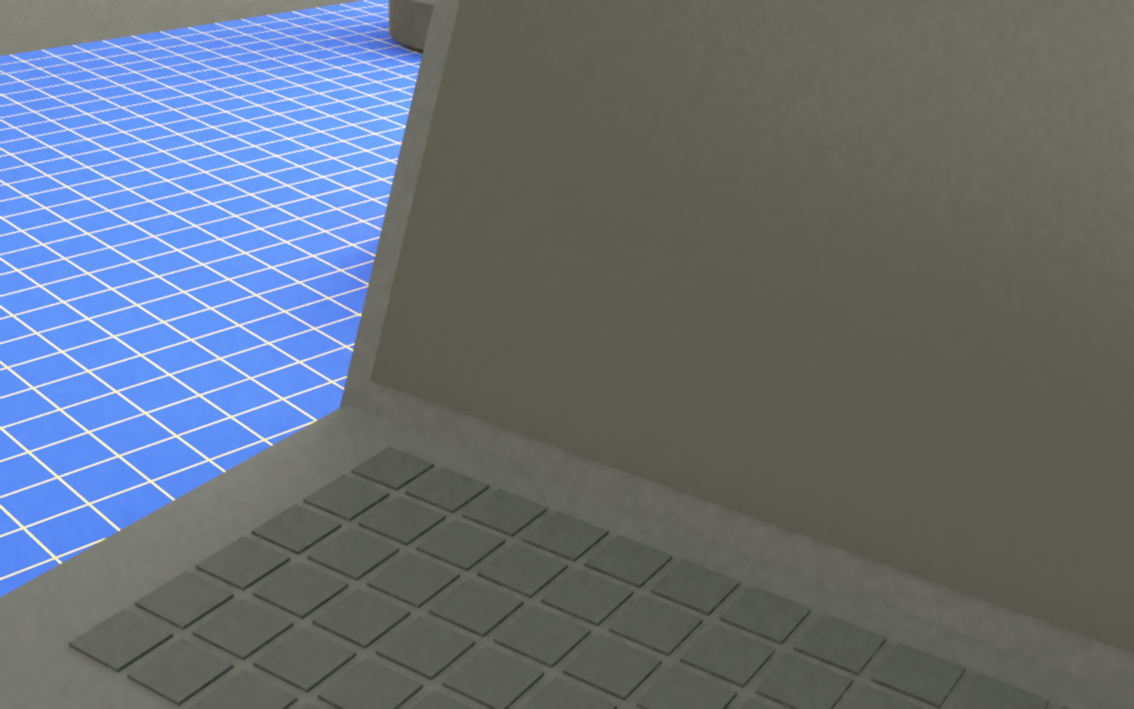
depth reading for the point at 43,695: 311 mm
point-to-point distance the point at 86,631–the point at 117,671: 18 mm
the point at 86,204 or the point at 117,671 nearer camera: the point at 117,671
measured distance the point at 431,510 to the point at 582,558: 44 mm
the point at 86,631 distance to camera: 331 mm
